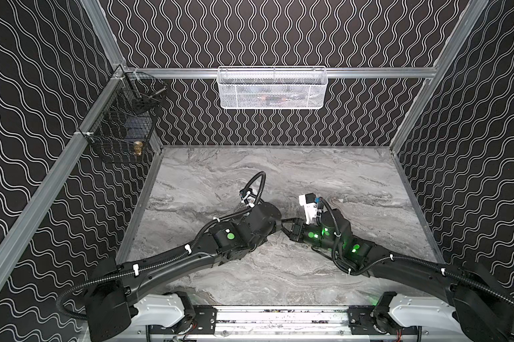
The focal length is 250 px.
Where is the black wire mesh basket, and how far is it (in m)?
(121, 131), 0.948 m
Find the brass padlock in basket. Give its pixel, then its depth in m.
(138, 145), 0.820 m
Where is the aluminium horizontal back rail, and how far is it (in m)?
(129, 73), 0.926 m
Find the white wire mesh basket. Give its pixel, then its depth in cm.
(293, 90), 96.2 cm
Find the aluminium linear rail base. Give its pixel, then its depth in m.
(250, 322), 0.770 m
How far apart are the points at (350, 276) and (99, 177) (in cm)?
90.2
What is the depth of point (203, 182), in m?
1.09
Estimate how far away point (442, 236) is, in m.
0.93
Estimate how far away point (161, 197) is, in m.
1.04
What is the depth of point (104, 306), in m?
0.40
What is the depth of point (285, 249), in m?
0.91
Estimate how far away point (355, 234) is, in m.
0.94
